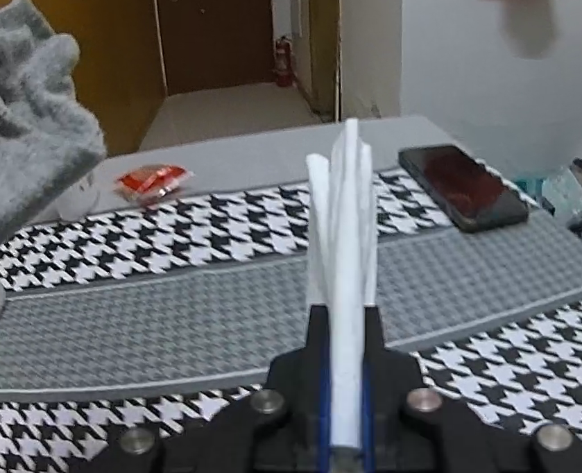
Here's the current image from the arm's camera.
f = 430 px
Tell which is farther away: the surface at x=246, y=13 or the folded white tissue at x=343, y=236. The surface at x=246, y=13 is the farther one.
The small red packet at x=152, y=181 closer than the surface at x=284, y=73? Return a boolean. True
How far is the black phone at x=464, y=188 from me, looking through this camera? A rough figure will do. 388 mm, roughly.
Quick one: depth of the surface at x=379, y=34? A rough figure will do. Maybe 1407 mm.
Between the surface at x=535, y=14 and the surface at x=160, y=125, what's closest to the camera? The surface at x=535, y=14.
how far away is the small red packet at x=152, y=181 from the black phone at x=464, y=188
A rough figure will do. About 318 mm apart.
